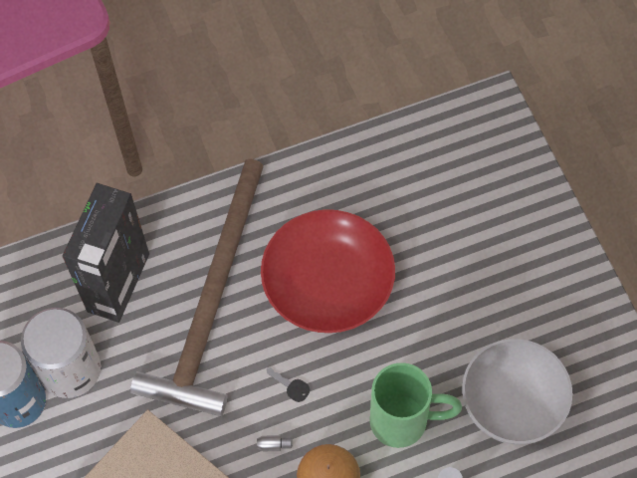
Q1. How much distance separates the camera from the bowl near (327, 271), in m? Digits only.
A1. 1.69

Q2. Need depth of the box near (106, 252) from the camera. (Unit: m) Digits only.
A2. 1.53

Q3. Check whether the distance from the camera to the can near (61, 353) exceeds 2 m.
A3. Nope.

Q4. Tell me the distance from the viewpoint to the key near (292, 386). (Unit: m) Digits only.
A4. 1.63

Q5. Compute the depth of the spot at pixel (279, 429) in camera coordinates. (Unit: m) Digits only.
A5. 1.61

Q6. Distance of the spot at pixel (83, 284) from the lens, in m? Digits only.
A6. 1.58

